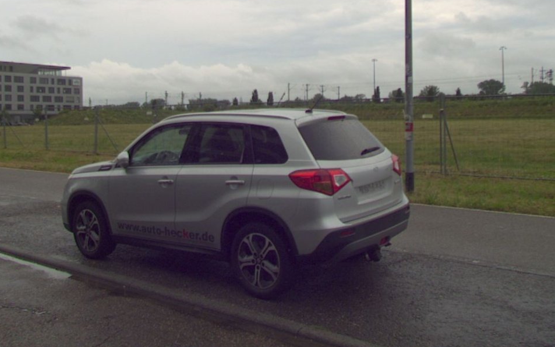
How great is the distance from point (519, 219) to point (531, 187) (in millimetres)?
3114

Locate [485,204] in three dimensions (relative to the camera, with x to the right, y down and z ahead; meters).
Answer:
(3.14, 0.43, 9.09)

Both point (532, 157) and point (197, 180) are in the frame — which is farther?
point (532, 157)

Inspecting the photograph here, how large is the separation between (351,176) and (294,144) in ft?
1.77

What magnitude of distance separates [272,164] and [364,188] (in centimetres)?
81

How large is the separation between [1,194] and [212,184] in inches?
319

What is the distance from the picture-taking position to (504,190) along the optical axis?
10.5 meters

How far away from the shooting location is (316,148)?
4.87 metres

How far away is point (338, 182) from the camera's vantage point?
16.0ft

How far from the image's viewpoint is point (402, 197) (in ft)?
18.1

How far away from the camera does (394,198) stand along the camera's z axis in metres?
5.53

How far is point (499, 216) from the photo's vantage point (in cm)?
804

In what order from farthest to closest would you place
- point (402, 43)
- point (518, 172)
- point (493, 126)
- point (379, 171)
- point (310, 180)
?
point (493, 126), point (518, 172), point (402, 43), point (379, 171), point (310, 180)

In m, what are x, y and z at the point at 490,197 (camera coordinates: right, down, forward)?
(3.33, 0.34, 9.40)

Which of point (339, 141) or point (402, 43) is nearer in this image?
point (339, 141)

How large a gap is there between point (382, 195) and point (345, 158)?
599 millimetres

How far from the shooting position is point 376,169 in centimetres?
526

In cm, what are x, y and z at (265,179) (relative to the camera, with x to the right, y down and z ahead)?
(-11, 4, 501)

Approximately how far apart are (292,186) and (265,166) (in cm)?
32

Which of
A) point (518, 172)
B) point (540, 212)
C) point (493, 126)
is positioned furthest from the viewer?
point (493, 126)

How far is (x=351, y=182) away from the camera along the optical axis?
197 inches

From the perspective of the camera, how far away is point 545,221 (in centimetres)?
782
